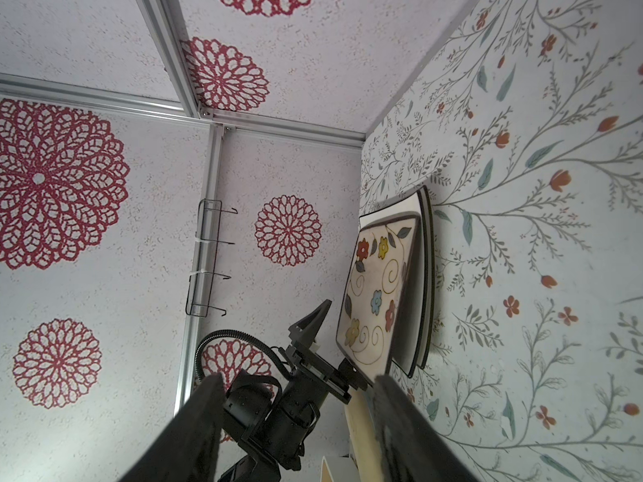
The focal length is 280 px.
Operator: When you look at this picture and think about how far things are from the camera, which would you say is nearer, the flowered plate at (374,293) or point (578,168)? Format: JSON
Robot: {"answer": "point (578,168)"}
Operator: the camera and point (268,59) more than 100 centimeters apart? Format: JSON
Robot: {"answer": false}
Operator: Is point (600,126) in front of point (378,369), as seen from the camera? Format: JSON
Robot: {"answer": true}
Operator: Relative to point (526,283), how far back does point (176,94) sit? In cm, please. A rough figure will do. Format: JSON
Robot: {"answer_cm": 30}
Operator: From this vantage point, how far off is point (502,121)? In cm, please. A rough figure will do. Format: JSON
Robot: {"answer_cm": 29}
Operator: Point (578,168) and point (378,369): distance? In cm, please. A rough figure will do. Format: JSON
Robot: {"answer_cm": 28}
